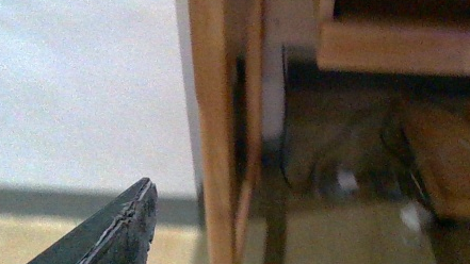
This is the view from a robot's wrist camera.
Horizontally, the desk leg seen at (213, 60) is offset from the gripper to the left.
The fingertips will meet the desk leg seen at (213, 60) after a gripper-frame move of 8.8 cm left, 11.6 cm down and 35.0 cm forward.
